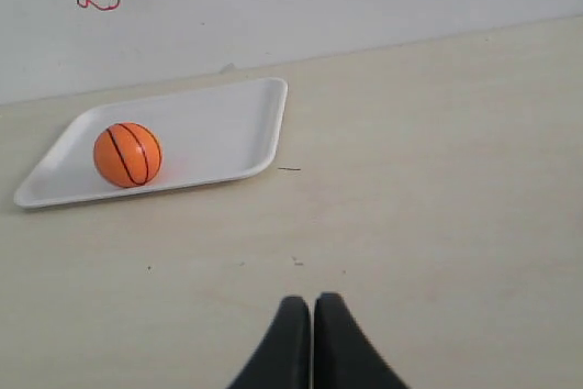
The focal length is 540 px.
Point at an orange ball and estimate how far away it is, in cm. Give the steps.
Position in the image: (127, 154)
Opposite edges: (127, 122), (127, 187)
Size in pixels = 187 - 122 = 65 px
Actual size ~ 5.8 cm
Distance from the camera = focal length * actual size / size in pixels = 540 * 5.8 / 65 = 48.2 cm
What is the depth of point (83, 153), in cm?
59.1
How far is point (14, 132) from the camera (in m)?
0.676
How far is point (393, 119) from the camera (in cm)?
52.3
